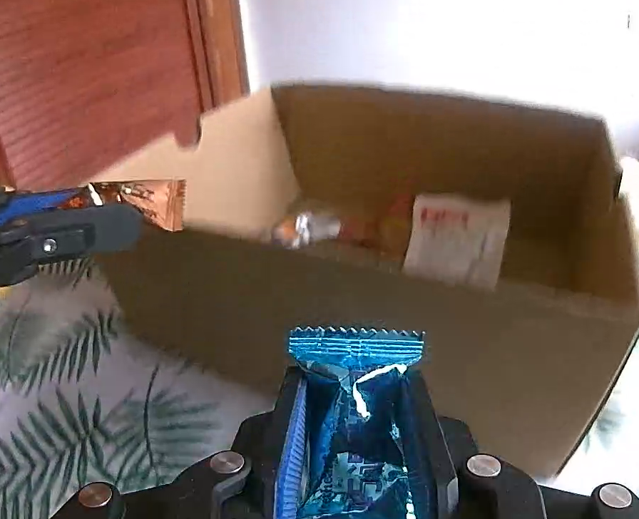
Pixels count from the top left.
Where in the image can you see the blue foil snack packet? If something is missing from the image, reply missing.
(357, 435)
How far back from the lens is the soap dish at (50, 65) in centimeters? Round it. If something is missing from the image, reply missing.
missing
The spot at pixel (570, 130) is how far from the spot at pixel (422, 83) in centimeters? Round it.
Just about 179 centimeters.
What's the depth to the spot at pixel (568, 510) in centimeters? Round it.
It's about 6 centimeters away.
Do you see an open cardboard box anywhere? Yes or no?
yes
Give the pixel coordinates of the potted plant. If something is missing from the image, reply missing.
missing
